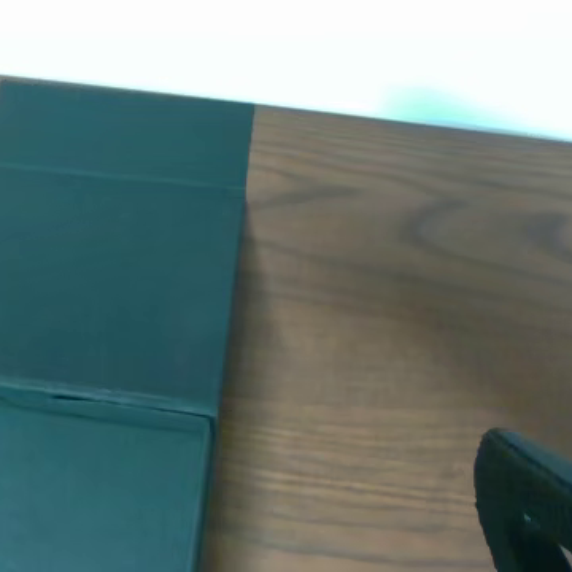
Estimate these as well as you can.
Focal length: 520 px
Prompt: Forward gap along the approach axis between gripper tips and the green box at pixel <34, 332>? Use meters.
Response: It's 0.160 meters.

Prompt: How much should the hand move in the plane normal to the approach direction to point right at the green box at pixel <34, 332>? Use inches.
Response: It's 3.8 inches left and 2.5 inches down in the gripper's frame.

